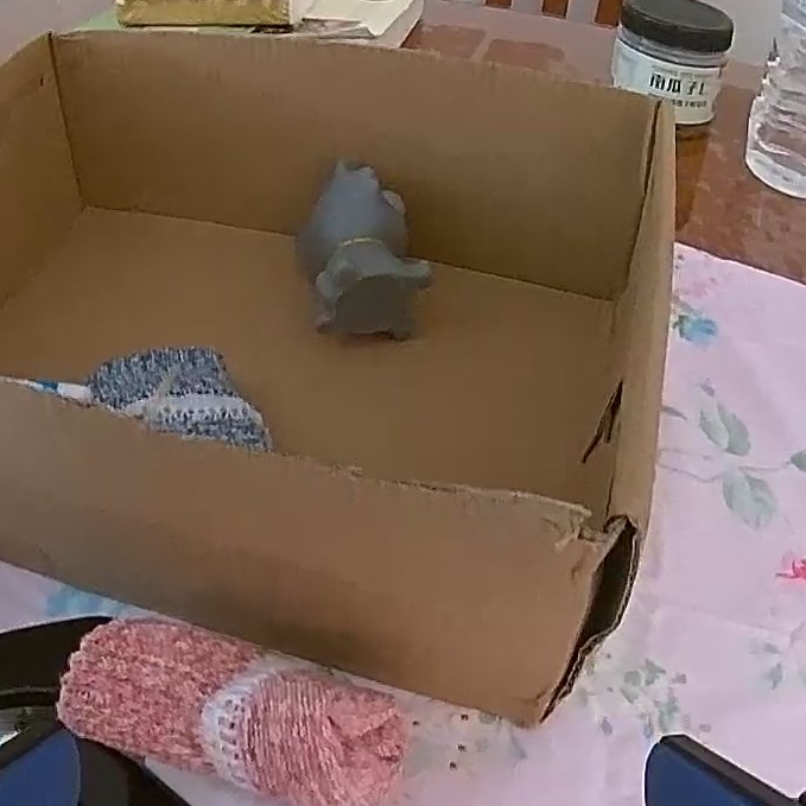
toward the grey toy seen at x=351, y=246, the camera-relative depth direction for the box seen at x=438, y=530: farther
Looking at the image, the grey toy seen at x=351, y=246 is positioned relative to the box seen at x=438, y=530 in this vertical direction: up.
